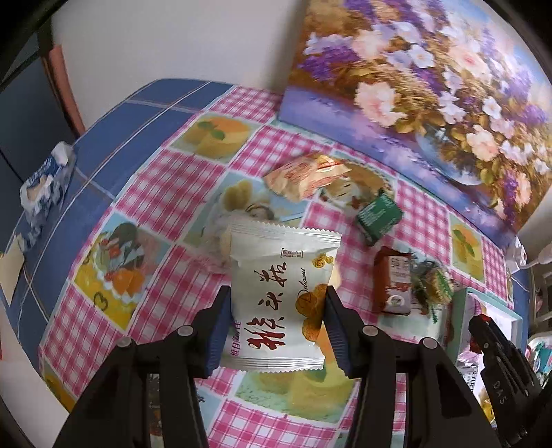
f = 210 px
Operator: Depth to the spot at (263, 91), please. Tell me briefly.
Robot: Approximately 38.9 centimetres.
Operator: How distant is the spot at (329, 148) from the spot at (434, 322)? Answer in a sentence.
Robot: The distance is about 30.9 centimetres.
Operator: I'd like the distance from the camera to the spot at (186, 304). Answer in a sentence.
Robot: I'd estimate 19.5 centimetres.
Operator: Range to the spot at (157, 114)? Tell me briefly.
Robot: Estimated at 33.3 centimetres.
Operator: In the actual world, the spot at (263, 91) is how far from the spot at (396, 221)? Answer in a sentence.
Robot: That's roughly 38.2 centimetres.
Operator: Check whether the distance from the camera to the spot at (434, 322) is below 50 centimetres. Return a boolean.
Robot: true
Operator: what is distance of the spot at (396, 221) to the camera
Tell me briefly.
Robot: Estimated at 24.1 centimetres.
